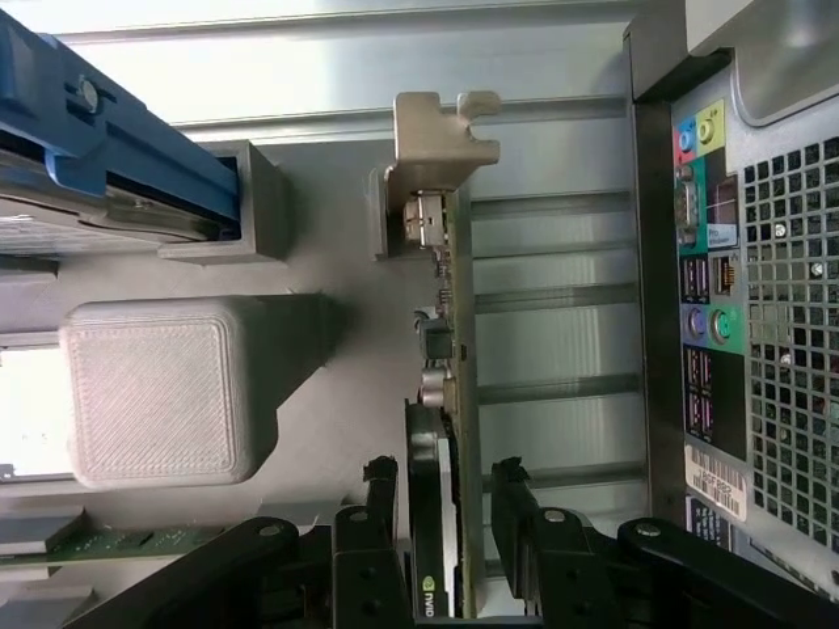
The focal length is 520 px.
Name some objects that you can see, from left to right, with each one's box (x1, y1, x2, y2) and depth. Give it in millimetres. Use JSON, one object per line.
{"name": "green circuit board", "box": [0, 527, 224, 570], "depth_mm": 200}
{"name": "white plastic box", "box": [60, 295, 322, 489], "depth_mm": 73}

